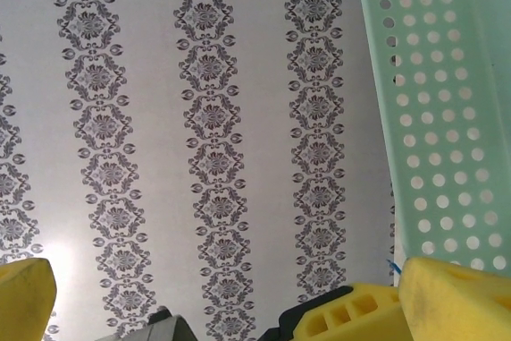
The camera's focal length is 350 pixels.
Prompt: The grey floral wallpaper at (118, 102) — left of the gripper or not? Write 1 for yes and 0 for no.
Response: 1

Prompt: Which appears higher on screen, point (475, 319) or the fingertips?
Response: The fingertips.

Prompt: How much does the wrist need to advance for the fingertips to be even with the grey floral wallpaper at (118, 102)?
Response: About 0.337 m.

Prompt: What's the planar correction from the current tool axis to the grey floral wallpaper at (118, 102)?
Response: 0.129 m to the left, 0.070 m down.

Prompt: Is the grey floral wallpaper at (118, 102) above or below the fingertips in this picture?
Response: Above.

